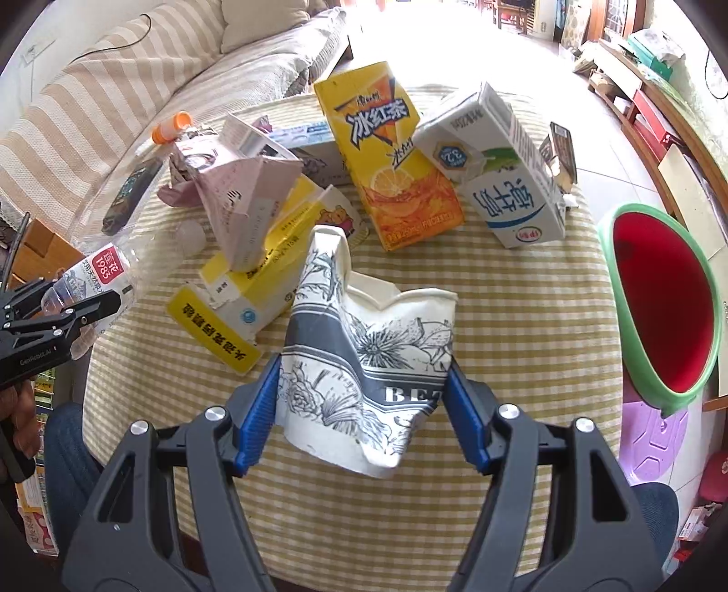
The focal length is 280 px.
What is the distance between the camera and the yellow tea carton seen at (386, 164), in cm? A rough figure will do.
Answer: It's 16 centimetres away.
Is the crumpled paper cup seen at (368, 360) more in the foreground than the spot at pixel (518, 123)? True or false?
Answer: true
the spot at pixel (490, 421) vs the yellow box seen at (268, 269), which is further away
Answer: the yellow box seen at (268, 269)
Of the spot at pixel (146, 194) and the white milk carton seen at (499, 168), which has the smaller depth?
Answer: The white milk carton seen at (499, 168) is the nearer one.
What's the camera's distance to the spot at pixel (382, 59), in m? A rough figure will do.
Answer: It's 1.29 metres away.
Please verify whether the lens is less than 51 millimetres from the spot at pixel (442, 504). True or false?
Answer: false
